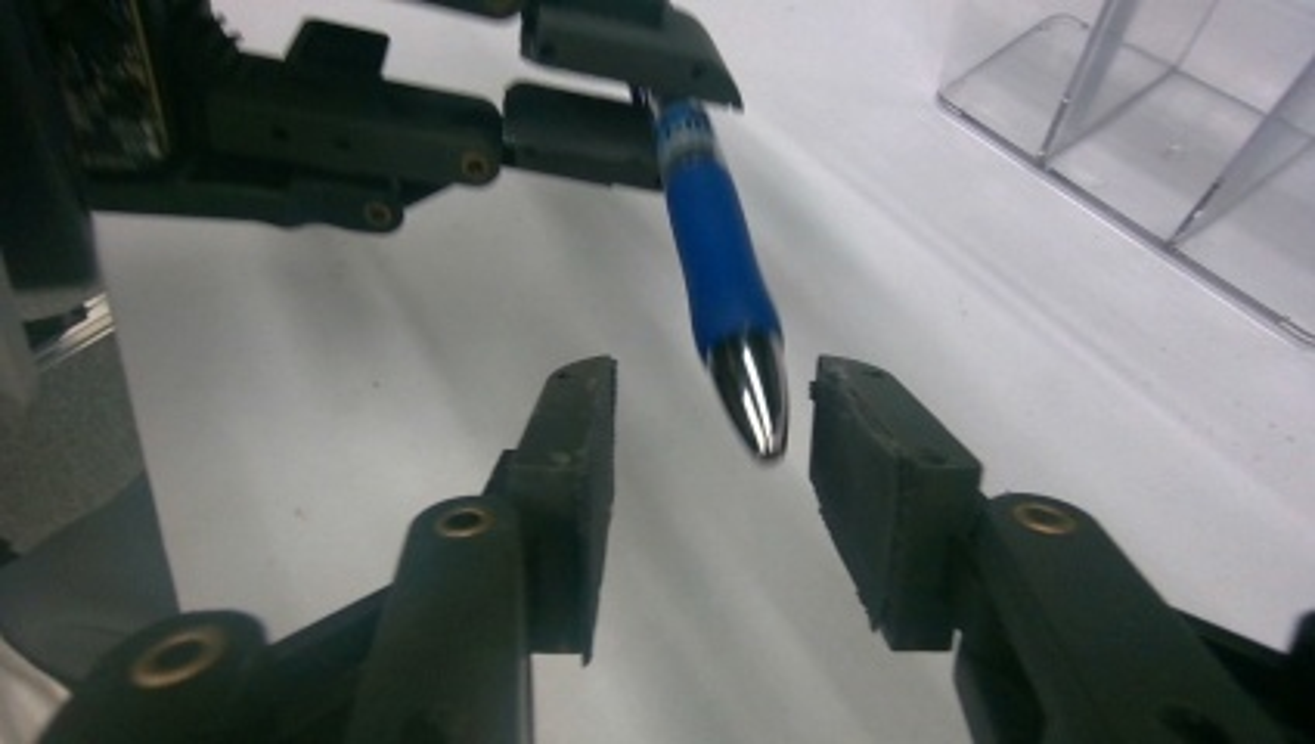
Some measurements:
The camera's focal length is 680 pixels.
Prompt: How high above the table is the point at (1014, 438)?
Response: It's 0.0 inches up.

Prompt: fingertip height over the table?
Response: The tips are 2.5 inches up.

